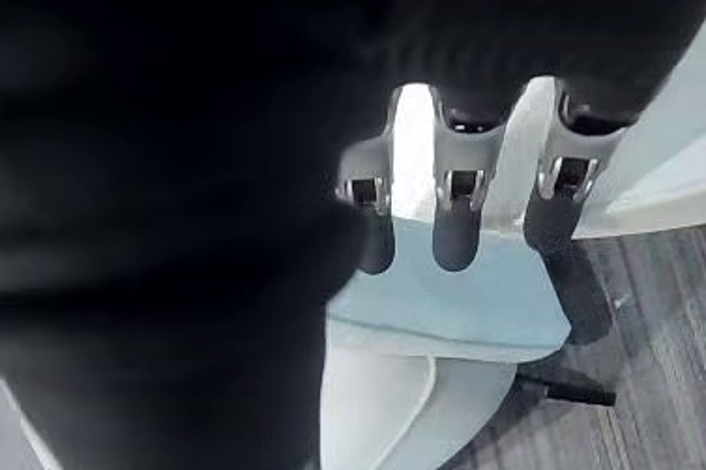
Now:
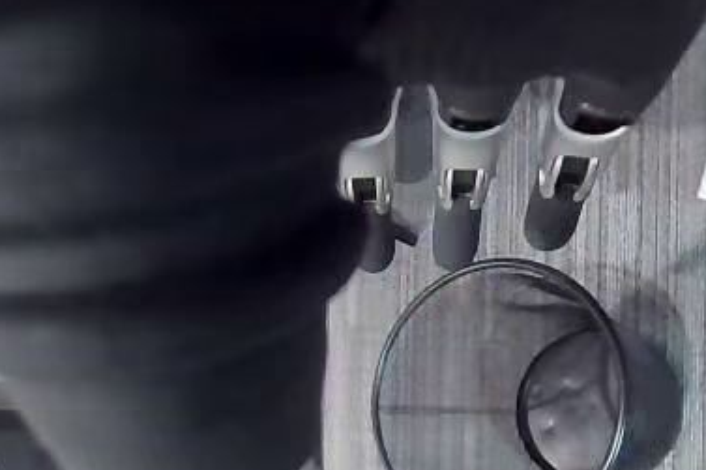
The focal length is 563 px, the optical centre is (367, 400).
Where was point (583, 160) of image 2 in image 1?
on the gripper
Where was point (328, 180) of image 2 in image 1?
on the gripper
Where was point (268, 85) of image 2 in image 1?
on the gripper
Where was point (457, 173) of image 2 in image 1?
on the gripper
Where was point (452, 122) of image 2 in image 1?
on the gripper
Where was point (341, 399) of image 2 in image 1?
out of view
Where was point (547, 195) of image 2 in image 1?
on the gripper
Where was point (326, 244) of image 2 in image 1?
on the gripper
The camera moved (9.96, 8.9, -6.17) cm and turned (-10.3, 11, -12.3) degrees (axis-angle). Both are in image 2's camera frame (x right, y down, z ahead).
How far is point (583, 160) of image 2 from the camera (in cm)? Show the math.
Same point in image 1: it moves with the camera, so can't triangulate
Depth ~ 13.7 cm
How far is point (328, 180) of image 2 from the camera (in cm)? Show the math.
Same point in image 1: it moves with the camera, so can't triangulate
Depth ~ 6.0 cm
